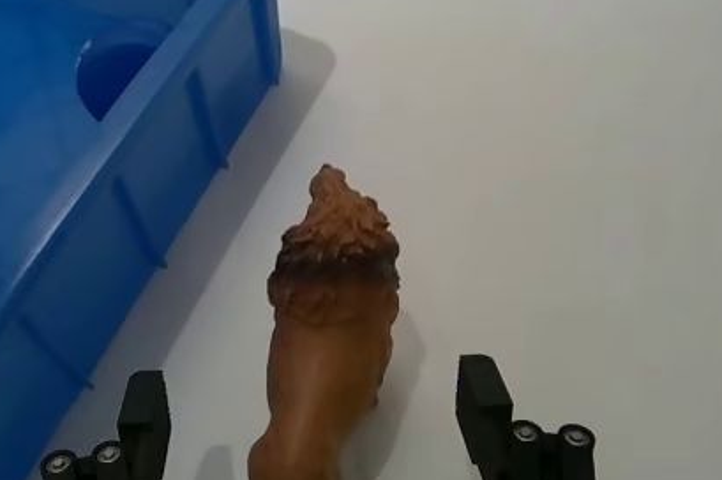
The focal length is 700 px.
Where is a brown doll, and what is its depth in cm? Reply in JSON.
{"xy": [329, 369], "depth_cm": 16.6}
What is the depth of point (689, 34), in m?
0.291
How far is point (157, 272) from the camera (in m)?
0.243
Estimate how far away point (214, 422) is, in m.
0.213
